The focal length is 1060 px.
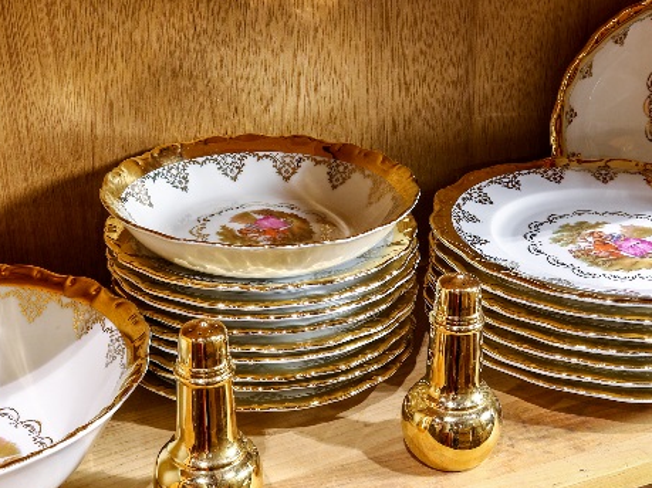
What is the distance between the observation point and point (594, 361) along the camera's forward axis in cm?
70

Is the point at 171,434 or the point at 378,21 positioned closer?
the point at 171,434

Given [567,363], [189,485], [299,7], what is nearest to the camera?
[189,485]

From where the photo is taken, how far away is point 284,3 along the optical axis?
2.74 feet

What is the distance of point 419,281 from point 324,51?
207 mm

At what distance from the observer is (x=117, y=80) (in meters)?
0.81

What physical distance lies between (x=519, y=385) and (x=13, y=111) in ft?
1.39

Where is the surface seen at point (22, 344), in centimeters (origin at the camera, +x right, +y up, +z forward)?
(-21, -7, 74)

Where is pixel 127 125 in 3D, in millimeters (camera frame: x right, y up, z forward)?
(-155, 93, 830)

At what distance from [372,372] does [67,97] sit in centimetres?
31

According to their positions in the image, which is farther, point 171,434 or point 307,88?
point 307,88

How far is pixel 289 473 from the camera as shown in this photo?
676mm

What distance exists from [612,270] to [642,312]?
0.09 meters

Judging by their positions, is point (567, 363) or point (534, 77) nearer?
point (567, 363)

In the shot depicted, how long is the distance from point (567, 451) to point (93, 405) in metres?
0.31

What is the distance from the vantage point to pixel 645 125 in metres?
0.98

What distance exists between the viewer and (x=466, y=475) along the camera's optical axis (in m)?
0.67

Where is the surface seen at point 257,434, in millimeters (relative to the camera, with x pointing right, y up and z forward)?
(-46, -129, 715)

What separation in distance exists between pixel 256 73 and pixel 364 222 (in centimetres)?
15

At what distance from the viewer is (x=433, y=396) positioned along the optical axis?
0.66 metres

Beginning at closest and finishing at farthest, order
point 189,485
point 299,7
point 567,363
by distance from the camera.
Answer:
point 189,485, point 567,363, point 299,7

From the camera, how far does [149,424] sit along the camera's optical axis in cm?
73

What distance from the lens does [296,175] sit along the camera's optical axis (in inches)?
33.4
